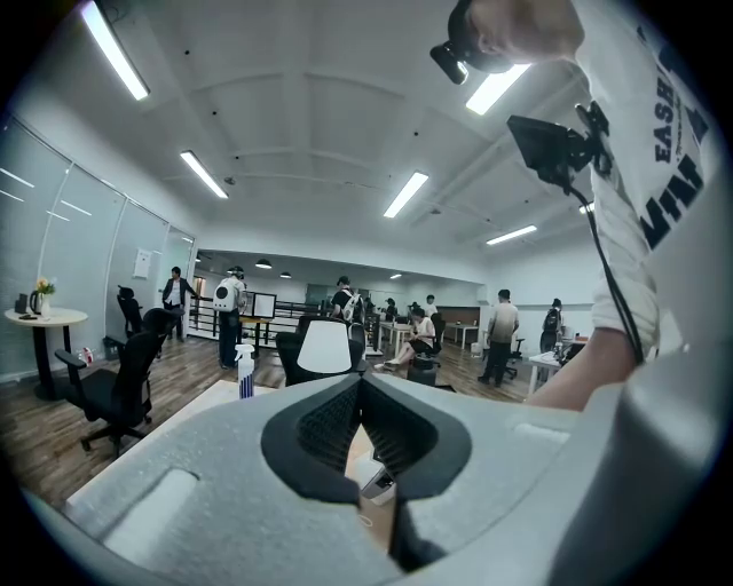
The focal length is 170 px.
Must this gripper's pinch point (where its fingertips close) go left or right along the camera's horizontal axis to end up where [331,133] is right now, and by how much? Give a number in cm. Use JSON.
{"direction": "left", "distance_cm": 47.5}

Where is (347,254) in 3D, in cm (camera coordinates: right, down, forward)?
(-31.8, -78.9, 380.2)

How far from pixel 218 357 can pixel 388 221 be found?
464.6cm

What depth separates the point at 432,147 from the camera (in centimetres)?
210.7

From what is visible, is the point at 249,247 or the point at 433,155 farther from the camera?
the point at 249,247

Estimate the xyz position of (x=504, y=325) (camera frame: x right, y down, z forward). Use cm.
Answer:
(232.8, 58.6, 232.8)

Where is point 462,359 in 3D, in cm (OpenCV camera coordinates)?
(247.7, 173.8, 375.6)

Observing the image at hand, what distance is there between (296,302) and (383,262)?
3.319 m

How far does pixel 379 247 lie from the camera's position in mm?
3971

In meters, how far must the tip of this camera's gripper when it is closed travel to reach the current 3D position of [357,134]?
3.142

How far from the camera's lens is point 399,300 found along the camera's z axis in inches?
219.52

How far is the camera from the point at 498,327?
238.7 cm

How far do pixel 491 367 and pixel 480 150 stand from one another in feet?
11.627

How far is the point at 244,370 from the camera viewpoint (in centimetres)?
56.2

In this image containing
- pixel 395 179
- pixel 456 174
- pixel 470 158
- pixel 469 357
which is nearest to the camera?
pixel 470 158

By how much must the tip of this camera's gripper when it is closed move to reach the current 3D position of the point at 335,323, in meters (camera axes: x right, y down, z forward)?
(-0.115, 0.080, 0.567)

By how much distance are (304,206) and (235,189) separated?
5.689 ft

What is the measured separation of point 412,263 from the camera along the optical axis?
410.0cm

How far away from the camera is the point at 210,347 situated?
2766mm

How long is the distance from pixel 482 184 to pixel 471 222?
1325mm

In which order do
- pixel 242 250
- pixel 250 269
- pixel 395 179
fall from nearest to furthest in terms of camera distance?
pixel 395 179
pixel 242 250
pixel 250 269

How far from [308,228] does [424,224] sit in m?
2.907

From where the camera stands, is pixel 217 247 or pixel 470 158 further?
pixel 217 247

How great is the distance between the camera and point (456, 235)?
14.513ft

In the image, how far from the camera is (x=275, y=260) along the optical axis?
5546mm

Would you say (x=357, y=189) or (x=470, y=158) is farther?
(x=357, y=189)

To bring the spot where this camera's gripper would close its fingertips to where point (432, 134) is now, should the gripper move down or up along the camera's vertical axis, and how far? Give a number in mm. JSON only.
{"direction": "up", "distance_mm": 2296}
